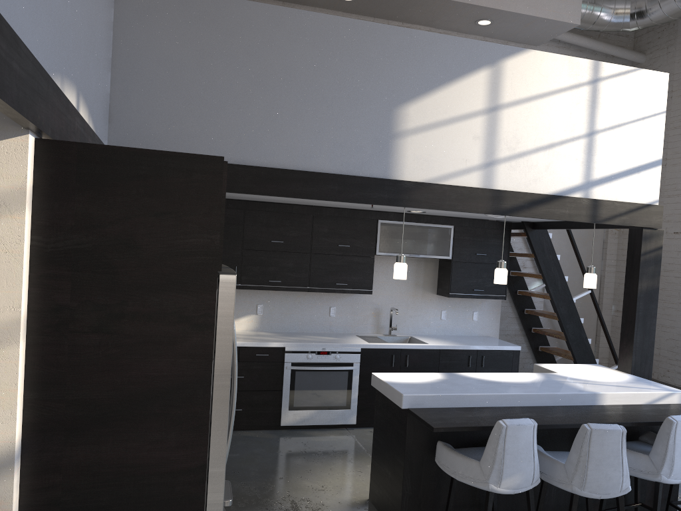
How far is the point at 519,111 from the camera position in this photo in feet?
15.0

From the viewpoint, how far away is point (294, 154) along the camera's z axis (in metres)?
4.11

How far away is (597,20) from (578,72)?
3149 mm

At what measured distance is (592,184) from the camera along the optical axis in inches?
188

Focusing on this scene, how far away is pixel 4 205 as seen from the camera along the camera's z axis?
6.08 feet

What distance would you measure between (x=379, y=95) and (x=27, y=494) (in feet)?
10.8

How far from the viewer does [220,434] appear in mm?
2163

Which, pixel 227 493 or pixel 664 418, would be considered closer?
pixel 227 493

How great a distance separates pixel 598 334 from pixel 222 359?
726cm

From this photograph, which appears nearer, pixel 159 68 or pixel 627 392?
pixel 159 68

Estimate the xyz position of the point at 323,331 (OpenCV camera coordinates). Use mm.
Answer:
(-191, 755, 6645)

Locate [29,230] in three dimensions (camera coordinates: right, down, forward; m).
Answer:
(-1.02, -0.11, 1.93)

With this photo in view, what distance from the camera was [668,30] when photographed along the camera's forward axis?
7.47m

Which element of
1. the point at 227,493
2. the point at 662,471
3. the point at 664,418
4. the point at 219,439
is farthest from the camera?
the point at 664,418

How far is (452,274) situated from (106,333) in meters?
5.09

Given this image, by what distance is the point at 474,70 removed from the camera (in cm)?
445

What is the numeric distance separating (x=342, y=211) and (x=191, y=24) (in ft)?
9.16

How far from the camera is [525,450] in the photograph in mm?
3438

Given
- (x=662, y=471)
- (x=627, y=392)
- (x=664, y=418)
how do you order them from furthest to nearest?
(x=627, y=392)
(x=664, y=418)
(x=662, y=471)

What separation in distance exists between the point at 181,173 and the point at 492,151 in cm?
305

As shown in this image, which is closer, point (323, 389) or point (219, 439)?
point (219, 439)

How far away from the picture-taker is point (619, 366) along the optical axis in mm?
5100

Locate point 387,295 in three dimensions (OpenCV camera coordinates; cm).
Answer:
(54, 35, 683)
